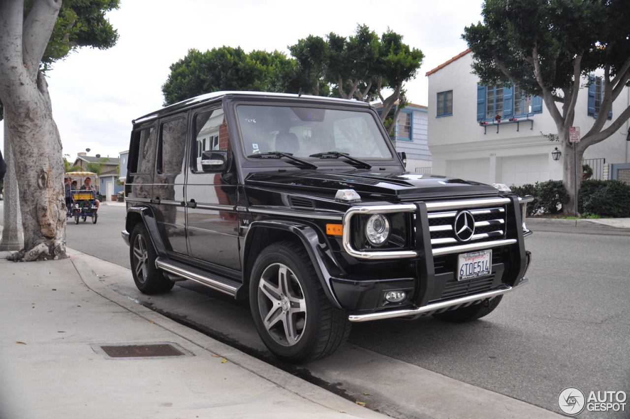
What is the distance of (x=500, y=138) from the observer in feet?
74.9

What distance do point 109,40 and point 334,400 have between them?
20.3 m

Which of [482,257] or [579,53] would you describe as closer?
[482,257]

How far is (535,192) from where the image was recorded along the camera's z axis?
17984 mm

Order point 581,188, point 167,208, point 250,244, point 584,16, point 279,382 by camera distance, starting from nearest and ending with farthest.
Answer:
point 279,382
point 250,244
point 167,208
point 584,16
point 581,188

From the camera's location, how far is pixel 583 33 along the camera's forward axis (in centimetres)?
1474

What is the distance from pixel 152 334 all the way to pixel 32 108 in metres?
5.56

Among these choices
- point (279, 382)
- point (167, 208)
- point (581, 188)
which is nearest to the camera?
point (279, 382)

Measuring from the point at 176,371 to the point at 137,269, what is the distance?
3394mm

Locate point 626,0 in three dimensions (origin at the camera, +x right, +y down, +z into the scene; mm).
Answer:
(8965, -6017, 15031)

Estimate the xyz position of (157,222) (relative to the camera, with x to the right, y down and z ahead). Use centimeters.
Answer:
(-178, 14, 591)

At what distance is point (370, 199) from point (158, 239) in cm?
322

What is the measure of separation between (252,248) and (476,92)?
2202 centimetres

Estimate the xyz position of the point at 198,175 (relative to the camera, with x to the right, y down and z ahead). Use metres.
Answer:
(-1.11, -0.32, 5.00)

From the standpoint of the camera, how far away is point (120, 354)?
3764 mm

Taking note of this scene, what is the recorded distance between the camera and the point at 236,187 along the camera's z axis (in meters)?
4.32

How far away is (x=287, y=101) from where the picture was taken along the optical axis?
4844 millimetres

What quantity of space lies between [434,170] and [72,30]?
19084mm

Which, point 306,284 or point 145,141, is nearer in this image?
point 306,284

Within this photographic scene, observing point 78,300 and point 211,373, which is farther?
point 78,300

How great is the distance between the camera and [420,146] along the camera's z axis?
106ft

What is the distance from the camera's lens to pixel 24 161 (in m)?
8.35

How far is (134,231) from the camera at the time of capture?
6426 millimetres
